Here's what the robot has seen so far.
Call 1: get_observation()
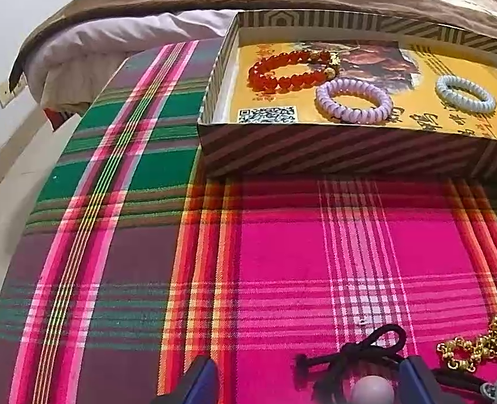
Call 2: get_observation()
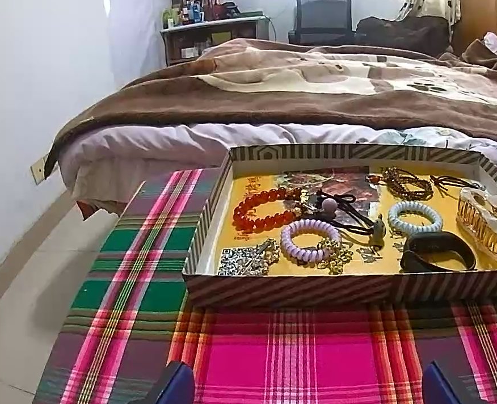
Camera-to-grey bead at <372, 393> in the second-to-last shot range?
Approx. 9.7 cm
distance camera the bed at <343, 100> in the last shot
Approx. 86.1 cm
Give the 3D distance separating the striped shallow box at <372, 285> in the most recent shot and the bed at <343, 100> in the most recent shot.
Approx. 73.3 cm
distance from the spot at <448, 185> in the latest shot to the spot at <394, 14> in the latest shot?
Approx. 264.6 cm
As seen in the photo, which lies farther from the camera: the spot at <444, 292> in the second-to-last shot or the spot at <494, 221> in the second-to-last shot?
The spot at <494, 221> in the second-to-last shot
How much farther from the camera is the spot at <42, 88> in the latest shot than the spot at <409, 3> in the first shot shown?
63.0 cm
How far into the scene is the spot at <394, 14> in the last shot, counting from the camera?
Approx. 235.7 cm
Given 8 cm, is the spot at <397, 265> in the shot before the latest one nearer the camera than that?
No
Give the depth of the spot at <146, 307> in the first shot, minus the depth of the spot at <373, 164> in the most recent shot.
-27.5 cm
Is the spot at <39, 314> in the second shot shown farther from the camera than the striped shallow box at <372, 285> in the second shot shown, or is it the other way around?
The spot at <39, 314> in the second shot shown
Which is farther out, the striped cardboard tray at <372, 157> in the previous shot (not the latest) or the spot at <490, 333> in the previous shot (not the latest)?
The striped cardboard tray at <372, 157> in the previous shot (not the latest)
